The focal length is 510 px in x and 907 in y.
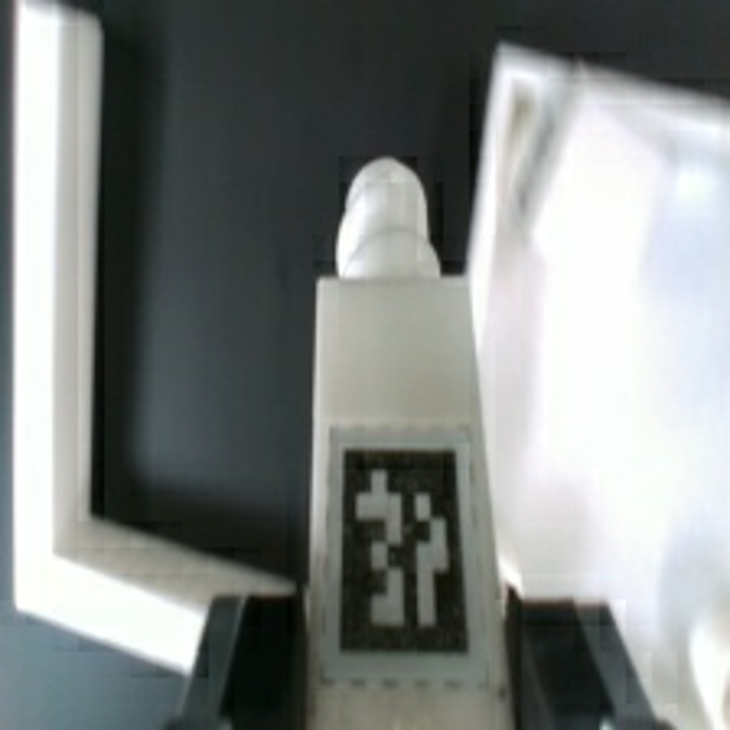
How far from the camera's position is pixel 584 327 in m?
0.24

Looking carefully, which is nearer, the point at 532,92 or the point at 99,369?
the point at 532,92

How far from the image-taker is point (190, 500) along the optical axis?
0.27 m

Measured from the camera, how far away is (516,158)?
23.2 centimetres

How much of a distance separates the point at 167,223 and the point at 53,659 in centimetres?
16.3

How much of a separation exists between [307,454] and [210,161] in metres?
0.10

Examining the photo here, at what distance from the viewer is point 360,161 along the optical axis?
9.54 inches

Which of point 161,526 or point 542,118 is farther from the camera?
point 161,526

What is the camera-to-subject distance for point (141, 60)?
0.819 feet

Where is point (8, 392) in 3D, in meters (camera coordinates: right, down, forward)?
(-0.195, 0.010, 0.278)

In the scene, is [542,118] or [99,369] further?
[99,369]

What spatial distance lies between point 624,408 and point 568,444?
26mm

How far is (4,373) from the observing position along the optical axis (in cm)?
27.7

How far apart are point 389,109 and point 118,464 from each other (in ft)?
0.58

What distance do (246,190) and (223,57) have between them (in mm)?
36

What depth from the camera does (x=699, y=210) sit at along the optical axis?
0.23 m

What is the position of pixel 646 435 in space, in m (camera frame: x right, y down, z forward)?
(0.128, 0.020, 0.239)

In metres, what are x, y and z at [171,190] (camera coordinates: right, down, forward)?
(-0.099, -0.047, 0.256)

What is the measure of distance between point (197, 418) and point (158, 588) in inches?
1.97

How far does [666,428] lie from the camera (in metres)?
0.24

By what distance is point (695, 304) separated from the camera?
229 millimetres
